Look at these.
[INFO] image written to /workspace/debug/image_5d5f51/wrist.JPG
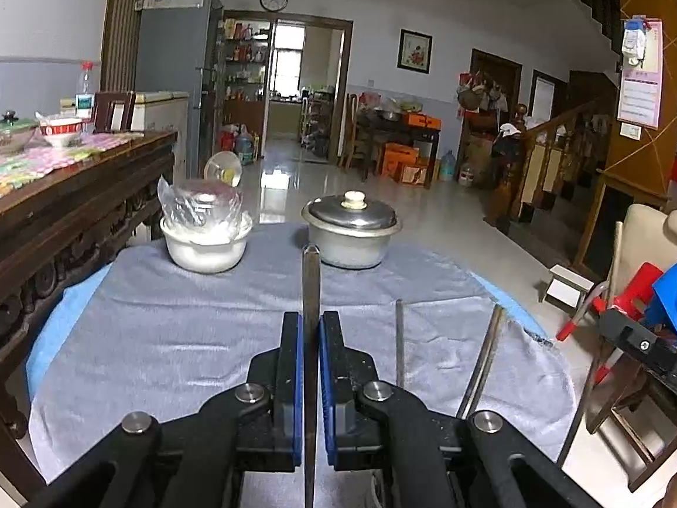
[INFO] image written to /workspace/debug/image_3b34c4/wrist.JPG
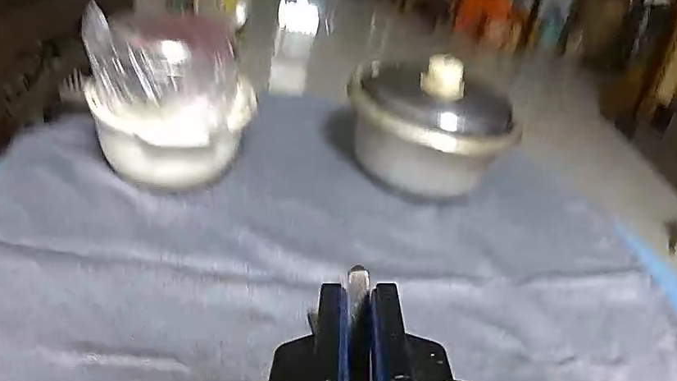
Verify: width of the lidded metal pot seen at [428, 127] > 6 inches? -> yes
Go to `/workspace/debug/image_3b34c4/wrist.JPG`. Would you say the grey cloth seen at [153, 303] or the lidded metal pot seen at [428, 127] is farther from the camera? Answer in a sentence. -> The lidded metal pot sits farther back.
